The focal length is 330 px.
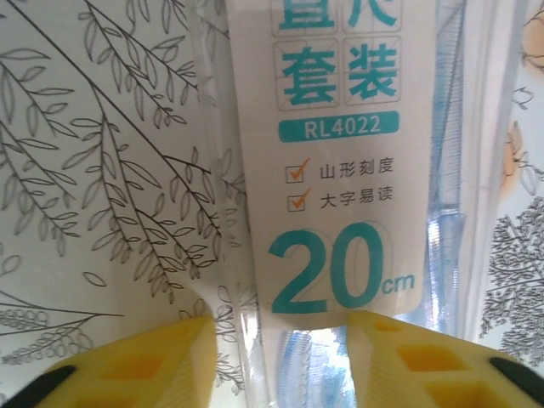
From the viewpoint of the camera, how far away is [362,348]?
76 mm

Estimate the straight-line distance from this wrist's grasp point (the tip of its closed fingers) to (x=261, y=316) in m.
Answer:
0.006

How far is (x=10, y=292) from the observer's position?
75 millimetres

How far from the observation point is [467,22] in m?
0.087

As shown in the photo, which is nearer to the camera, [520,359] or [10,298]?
[10,298]

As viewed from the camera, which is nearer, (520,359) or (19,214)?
(19,214)

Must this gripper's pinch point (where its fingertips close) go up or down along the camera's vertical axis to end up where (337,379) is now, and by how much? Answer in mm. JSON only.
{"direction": "down", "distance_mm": 24}

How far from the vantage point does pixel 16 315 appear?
0.076 metres

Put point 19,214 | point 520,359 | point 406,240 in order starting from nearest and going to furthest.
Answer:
point 19,214
point 406,240
point 520,359

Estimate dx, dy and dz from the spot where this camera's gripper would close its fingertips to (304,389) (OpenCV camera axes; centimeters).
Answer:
(0.8, 2.6, 1.3)

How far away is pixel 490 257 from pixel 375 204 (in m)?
0.053

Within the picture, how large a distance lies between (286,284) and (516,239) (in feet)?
0.277

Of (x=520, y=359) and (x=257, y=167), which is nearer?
(x=257, y=167)

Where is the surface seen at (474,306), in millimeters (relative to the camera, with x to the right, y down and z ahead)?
(72, 37, 118)

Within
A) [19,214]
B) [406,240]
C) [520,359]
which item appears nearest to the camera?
[19,214]

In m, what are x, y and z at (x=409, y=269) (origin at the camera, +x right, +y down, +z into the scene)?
(0.043, 0.021, 0.105)

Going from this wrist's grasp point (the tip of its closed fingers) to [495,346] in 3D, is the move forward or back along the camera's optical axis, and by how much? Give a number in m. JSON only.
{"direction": "forward", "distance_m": 0.035}

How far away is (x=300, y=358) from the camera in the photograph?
0.336 ft

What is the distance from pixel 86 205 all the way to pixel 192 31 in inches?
1.77

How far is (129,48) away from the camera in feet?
0.223

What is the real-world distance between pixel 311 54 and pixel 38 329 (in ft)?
0.303

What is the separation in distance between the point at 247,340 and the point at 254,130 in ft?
0.194

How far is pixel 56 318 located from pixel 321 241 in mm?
69

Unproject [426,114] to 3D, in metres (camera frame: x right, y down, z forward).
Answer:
(0.042, -0.025, 0.091)

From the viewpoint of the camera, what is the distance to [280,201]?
0.283 ft

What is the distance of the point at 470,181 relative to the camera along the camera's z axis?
0.102 meters

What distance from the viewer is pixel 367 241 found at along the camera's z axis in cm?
9.7
